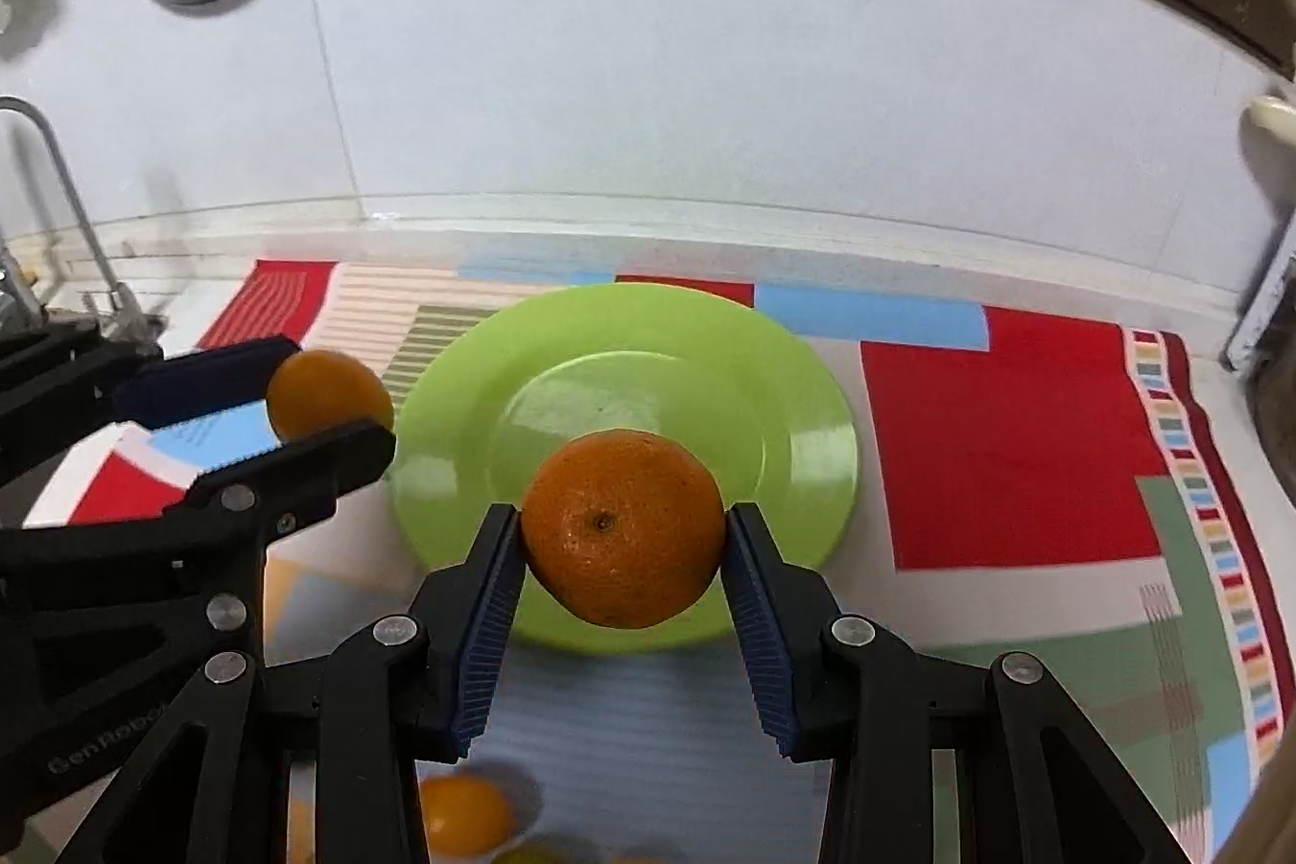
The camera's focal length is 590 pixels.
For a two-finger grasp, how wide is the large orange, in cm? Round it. 4 cm
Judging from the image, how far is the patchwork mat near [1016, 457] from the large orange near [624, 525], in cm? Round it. 27 cm
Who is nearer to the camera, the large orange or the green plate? the large orange
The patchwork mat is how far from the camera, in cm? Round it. 26 cm
